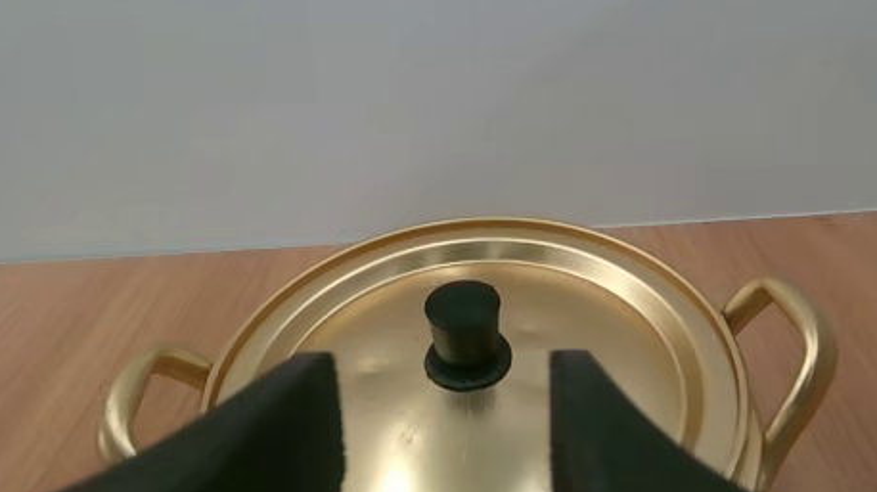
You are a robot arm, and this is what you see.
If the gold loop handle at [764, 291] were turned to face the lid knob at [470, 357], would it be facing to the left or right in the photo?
left
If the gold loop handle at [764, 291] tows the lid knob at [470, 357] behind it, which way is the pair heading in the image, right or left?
right
